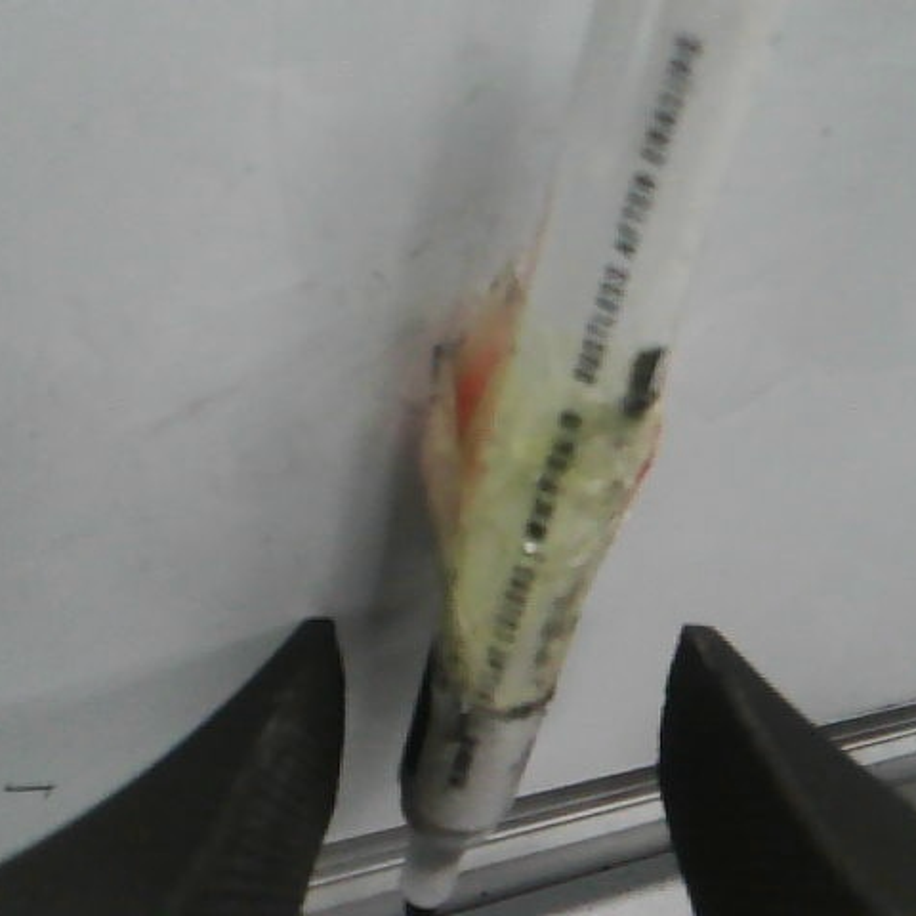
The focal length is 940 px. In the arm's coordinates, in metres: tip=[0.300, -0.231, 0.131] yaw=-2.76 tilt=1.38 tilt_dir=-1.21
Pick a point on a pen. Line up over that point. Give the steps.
Pen: at (602, 382)
Spot straight below the gripper: (446, 912)
Error right in the picture ≈ 0.000 m
Error up in the picture ≈ -0.012 m (measured parallel to the ground, though from here the point appears above the landing spot)
Picture right, in the arm's axes = (cos(yaw), sin(yaw)) = (cos(-2.76), sin(-2.76)) = (-0.928, -0.372)
Picture up, in the arm's axes = (-sin(yaw), cos(yaw)) = (0.372, -0.928)
Move = error right × picture right + error up × picture up = 0.000 × (-0.928, -0.372) + (-0.012) × (0.372, -0.928) = (-0.004, 0.011) m
New position = tip + move = (0.300, -0.231) + (-0.004, 0.011) = (0.296, -0.220) m
Length of the move = √((-0.004)² + 0.011²) = 0.012 m
Lined up before moving (within 0.02 m)? 0.012 < 0.02, so yes
